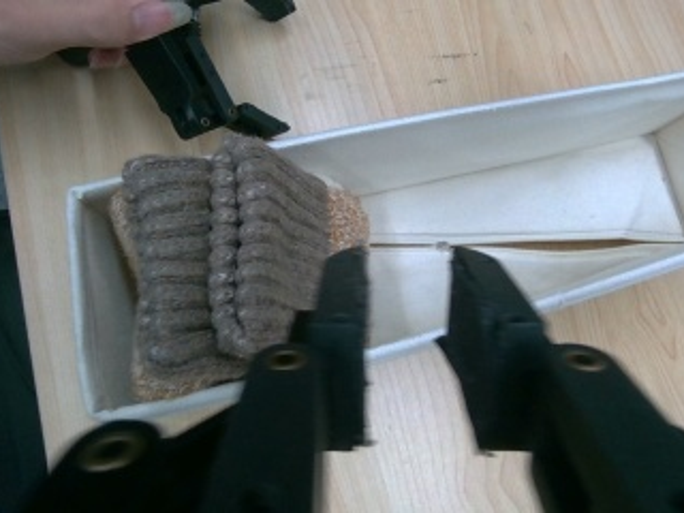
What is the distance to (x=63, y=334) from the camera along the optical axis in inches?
10.85

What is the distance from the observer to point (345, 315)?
80 millimetres

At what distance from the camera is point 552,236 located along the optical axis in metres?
0.32

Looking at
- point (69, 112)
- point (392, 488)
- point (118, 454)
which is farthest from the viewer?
point (69, 112)

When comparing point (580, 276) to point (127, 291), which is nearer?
point (127, 291)

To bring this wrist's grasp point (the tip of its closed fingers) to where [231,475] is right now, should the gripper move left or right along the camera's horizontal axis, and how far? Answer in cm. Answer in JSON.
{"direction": "left", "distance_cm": 2.7}

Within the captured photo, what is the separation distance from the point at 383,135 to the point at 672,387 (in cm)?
28.3

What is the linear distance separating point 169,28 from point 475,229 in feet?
0.71

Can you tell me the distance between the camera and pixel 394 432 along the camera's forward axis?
290 mm

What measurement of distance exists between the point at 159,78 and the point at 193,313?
0.490ft

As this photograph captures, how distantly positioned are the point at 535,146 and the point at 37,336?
0.33 m

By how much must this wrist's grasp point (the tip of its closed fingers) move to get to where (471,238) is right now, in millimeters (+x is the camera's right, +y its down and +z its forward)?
(73, -19, 201)

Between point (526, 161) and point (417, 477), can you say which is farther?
point (526, 161)

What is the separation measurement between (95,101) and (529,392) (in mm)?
325

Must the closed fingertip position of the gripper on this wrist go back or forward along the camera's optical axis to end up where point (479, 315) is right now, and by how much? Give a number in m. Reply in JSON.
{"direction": "back", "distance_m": 0.029}

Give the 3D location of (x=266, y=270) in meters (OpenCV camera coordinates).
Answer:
(-0.028, 0.005, 0.174)

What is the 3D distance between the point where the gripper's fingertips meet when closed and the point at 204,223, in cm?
9.6

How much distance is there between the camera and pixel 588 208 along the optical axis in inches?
12.93

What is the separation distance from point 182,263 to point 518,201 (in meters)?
0.24

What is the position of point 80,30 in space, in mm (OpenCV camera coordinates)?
(-126, -109, 230)

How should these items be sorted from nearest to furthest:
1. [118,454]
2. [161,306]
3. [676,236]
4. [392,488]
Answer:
[118,454] → [161,306] → [392,488] → [676,236]

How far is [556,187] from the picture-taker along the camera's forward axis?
0.33 metres

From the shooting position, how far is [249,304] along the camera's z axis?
0.17 m

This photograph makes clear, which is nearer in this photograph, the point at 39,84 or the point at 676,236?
the point at 39,84

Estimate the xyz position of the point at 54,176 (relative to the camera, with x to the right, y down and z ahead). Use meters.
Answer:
(-0.177, -0.049, 0.295)

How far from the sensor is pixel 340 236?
24.4 cm

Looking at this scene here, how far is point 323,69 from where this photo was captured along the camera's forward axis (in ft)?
1.11
